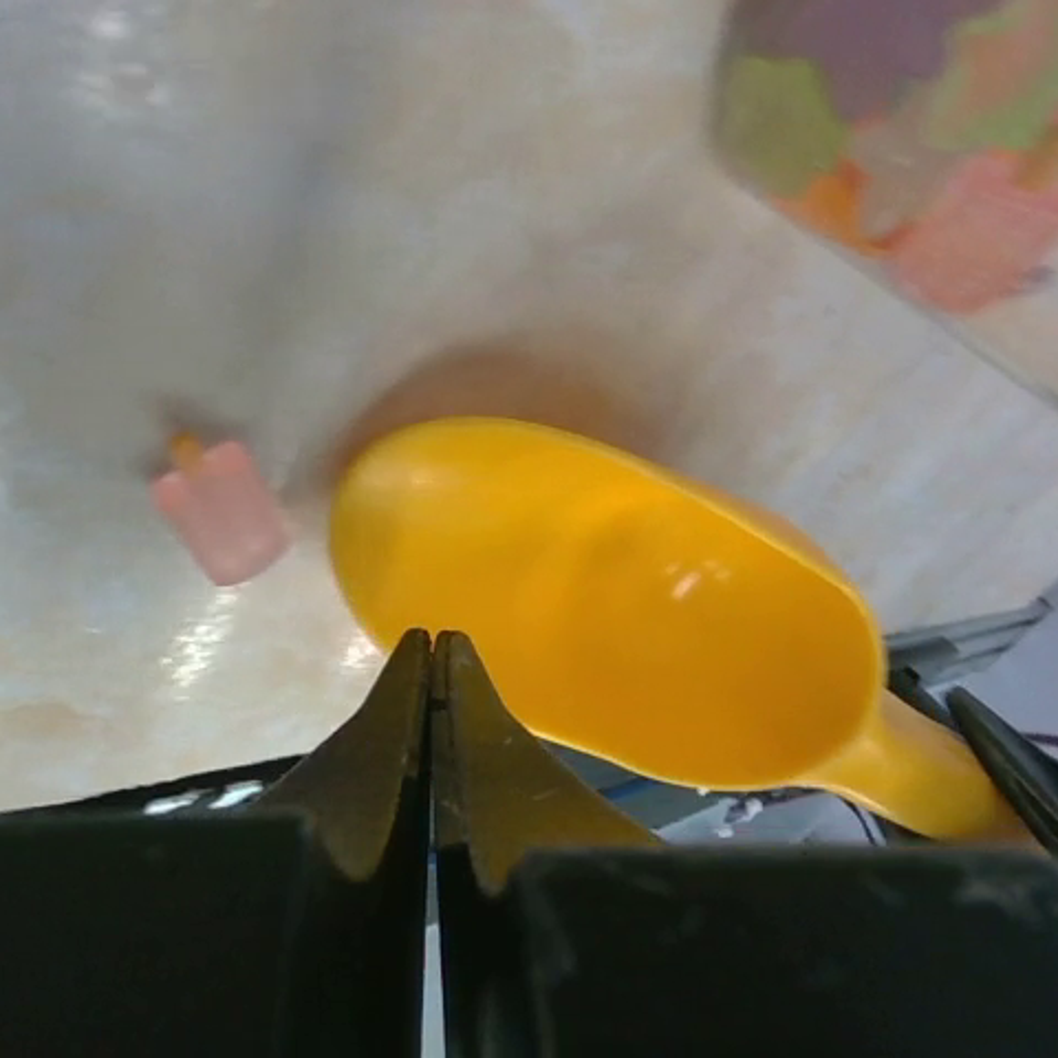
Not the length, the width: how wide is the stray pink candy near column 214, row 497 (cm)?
1.5 centimeters
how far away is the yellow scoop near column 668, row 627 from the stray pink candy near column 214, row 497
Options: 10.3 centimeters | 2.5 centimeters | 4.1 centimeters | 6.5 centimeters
10.3 centimeters
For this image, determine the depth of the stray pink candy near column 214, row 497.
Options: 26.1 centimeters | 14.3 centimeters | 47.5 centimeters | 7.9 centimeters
14.3 centimeters
